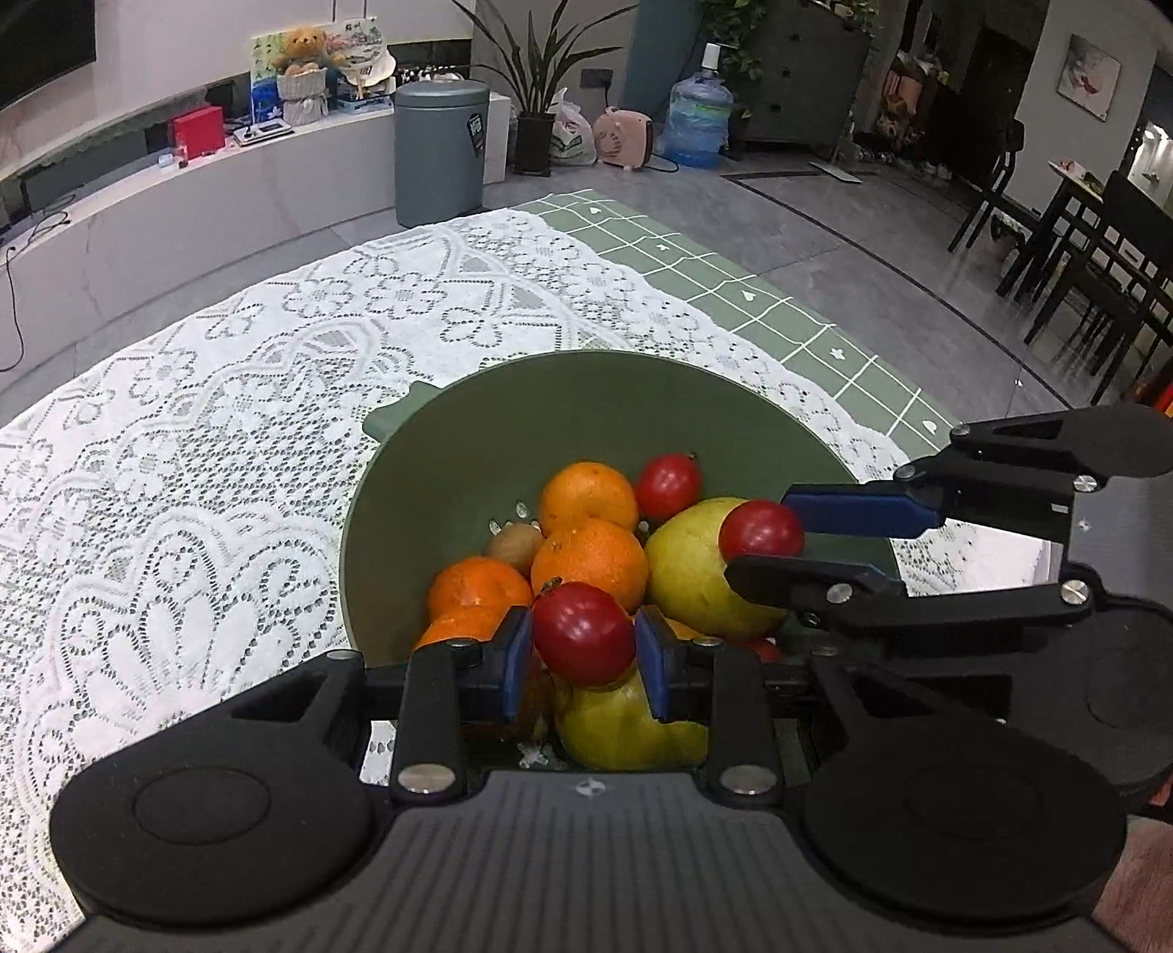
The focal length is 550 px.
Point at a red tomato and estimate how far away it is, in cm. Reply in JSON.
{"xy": [584, 636], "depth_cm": 14.9}
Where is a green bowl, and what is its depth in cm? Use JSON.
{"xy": [470, 448], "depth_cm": 22.1}
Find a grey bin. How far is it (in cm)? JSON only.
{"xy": [441, 120], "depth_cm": 106.8}
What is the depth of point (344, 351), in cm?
33.4
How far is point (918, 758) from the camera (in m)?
0.05
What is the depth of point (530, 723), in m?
0.18
